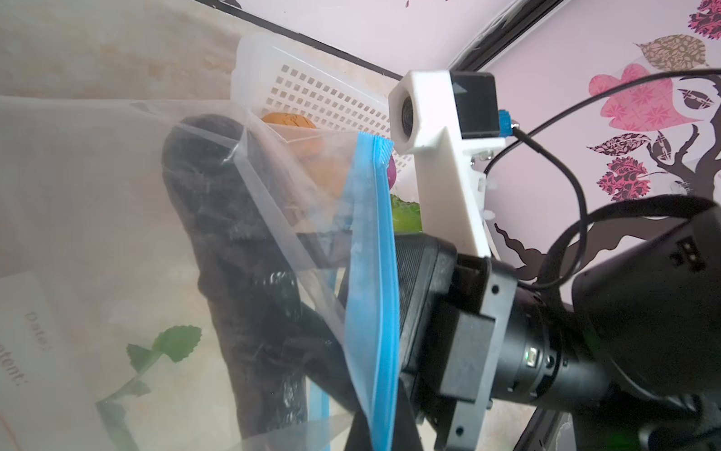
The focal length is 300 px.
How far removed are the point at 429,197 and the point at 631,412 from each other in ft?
0.466

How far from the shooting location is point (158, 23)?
0.358 meters

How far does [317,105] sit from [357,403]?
1.143 ft

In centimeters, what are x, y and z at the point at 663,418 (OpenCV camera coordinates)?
(14.4, 8.5, 13.4)

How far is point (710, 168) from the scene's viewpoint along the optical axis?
19.18 inches

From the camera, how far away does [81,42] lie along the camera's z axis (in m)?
0.301

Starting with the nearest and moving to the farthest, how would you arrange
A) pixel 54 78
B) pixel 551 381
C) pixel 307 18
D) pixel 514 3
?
pixel 551 381, pixel 54 78, pixel 307 18, pixel 514 3

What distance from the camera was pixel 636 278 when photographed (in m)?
0.114

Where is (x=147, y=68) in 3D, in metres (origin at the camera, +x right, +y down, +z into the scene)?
(-0.221, -0.153, 0.332)

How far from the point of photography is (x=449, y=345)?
10.0 cm

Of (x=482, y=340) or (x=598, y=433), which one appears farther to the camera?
(x=598, y=433)

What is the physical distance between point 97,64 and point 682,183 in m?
0.865

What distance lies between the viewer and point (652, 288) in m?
0.108

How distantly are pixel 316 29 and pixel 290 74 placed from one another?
28.5cm

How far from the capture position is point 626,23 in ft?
1.810

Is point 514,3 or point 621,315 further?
point 514,3

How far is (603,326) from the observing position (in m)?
0.123
